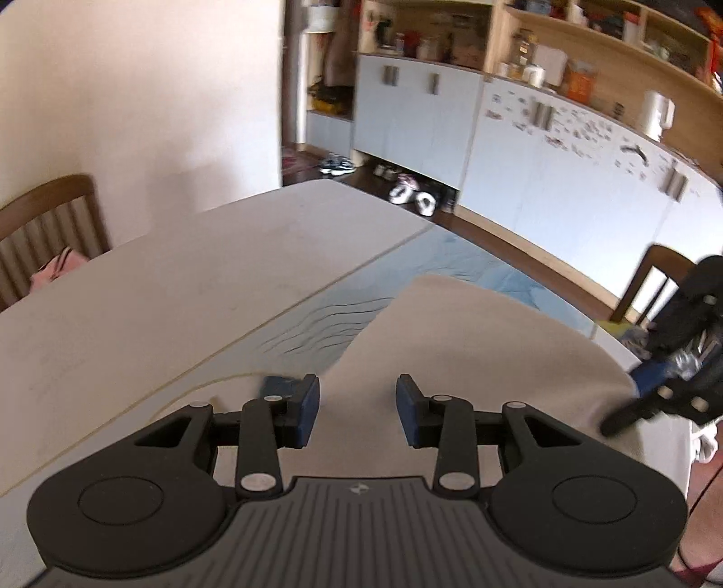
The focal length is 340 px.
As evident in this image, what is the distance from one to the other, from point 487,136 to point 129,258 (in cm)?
196.8

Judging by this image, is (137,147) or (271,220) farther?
(137,147)

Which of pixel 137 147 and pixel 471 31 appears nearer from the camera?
pixel 137 147

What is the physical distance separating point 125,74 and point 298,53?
222.9 cm

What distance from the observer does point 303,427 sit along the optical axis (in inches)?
3.81

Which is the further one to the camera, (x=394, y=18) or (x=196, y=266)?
(x=394, y=18)

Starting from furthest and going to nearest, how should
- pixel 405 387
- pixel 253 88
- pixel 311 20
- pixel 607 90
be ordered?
pixel 311 20
pixel 607 90
pixel 253 88
pixel 405 387

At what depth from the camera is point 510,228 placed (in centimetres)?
195.5

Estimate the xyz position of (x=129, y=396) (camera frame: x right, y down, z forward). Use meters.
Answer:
(-0.209, 0.089, 0.241)

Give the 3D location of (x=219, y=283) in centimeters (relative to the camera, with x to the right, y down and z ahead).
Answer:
(-16.2, -1.6, 36.3)

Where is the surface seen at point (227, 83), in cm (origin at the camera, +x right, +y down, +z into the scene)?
(-45.2, -72.2, 90.8)

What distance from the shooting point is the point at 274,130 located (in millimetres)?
1165

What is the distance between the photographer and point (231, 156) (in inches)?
43.07

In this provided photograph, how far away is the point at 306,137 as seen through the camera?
2867 mm

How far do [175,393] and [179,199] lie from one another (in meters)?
0.999

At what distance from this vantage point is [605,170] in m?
1.359

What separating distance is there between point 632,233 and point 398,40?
206.4 centimetres

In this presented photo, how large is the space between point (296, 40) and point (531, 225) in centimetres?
240.3

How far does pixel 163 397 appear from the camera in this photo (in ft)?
0.815

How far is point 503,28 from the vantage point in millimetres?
1408

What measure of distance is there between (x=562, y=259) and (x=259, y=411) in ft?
6.948

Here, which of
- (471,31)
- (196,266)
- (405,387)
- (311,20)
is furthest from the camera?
(311,20)

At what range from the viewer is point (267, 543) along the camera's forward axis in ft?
0.133
